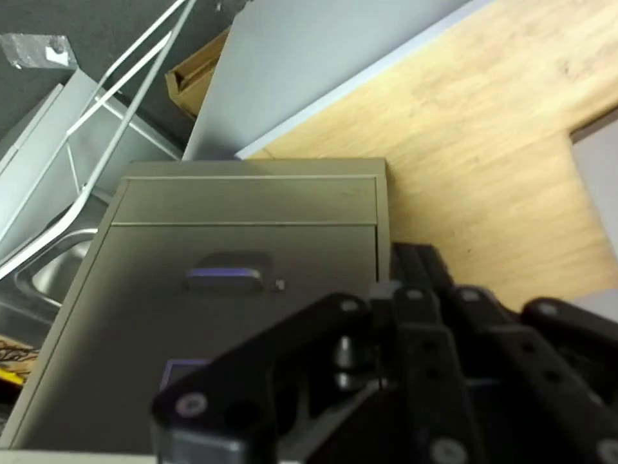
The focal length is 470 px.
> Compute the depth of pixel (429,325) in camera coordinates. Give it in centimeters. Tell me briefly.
Measured from the camera, pixel (429,325) is 10.4 centimeters away.
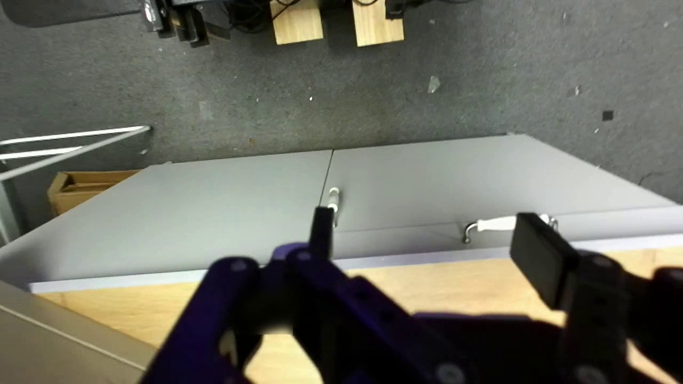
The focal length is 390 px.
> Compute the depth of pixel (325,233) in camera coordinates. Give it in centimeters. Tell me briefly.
Measured from the camera, pixel (325,233) is 13.6 centimeters away.
